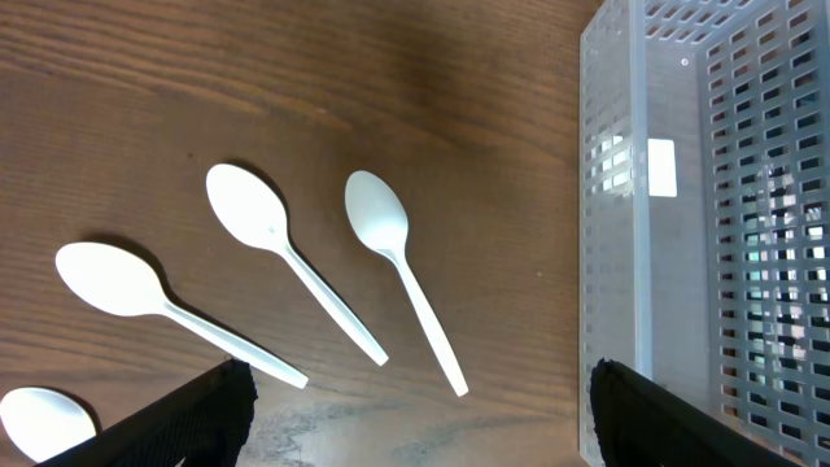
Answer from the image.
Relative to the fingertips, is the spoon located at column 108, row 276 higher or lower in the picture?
The spoon located at column 108, row 276 is higher in the picture.
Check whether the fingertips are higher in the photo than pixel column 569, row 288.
No.
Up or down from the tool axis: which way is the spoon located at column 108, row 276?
It's down.
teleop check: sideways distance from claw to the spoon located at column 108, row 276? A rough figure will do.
Close to 19 cm to the left.
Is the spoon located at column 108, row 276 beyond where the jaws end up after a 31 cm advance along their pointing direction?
No
